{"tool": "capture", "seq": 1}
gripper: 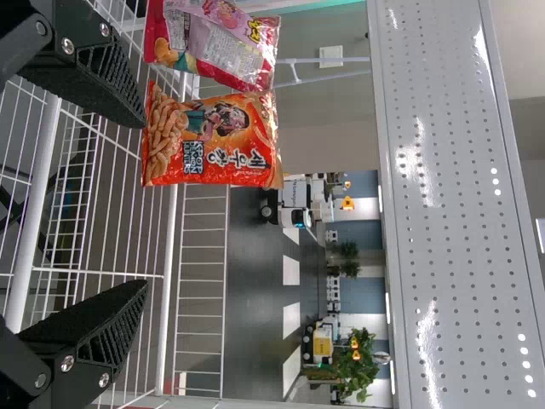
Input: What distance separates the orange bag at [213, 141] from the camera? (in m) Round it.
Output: Approximately 0.51 metres
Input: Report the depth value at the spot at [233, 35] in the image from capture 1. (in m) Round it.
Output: Approximately 0.54 metres
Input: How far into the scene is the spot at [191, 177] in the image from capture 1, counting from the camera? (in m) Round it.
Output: Approximately 0.50 metres
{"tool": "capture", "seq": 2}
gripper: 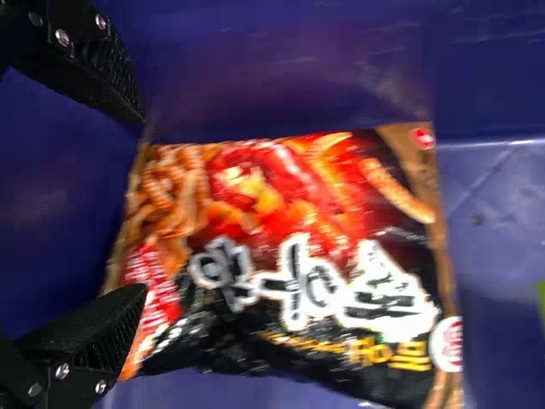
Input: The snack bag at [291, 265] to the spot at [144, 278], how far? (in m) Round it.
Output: Approximately 0.09 metres
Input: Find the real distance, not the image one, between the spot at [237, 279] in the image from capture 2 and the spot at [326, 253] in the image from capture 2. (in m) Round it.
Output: Approximately 0.05 metres
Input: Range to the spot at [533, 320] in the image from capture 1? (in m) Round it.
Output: Approximately 0.43 metres
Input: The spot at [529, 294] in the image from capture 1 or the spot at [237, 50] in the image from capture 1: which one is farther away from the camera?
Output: The spot at [237, 50] in the image from capture 1
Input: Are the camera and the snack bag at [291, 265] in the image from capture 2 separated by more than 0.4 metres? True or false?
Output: False
